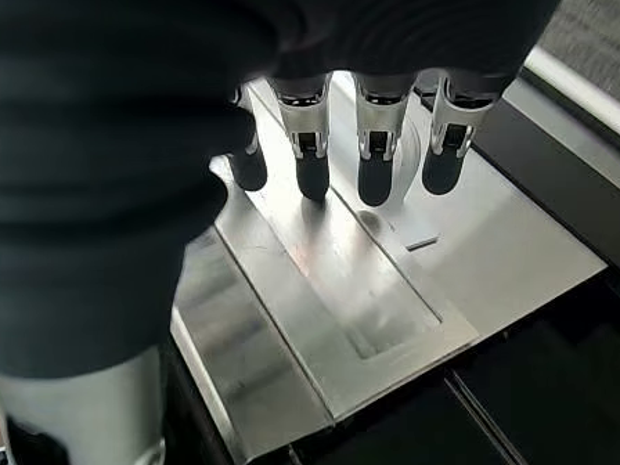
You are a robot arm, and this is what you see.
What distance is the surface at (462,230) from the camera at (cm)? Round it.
I'd estimate 21 centimeters.
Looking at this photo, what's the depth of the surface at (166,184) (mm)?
Somewhere near 58 millimeters.
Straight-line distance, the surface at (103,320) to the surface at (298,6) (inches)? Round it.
Just about 2 inches.
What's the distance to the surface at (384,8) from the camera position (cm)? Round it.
Somewhere near 7 centimeters.
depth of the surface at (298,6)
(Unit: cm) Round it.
6 centimeters, roughly.
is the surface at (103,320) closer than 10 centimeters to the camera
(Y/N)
Y.
